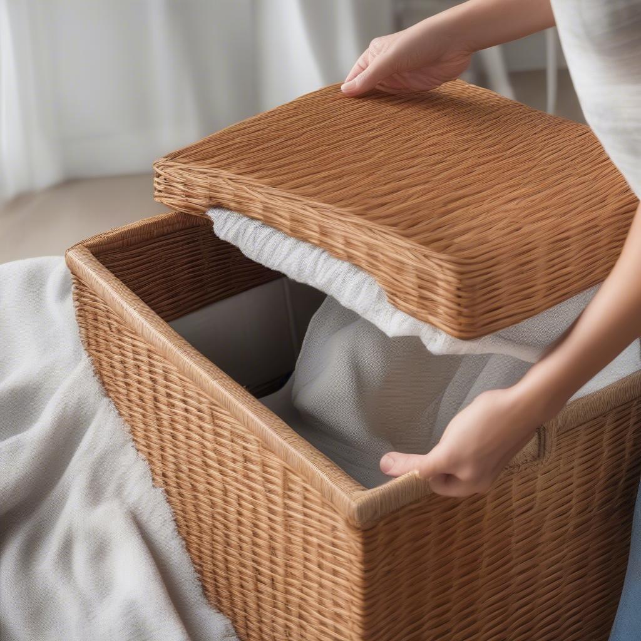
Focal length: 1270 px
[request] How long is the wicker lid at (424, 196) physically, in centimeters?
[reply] 46.0
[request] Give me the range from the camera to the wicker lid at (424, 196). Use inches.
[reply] 47.9
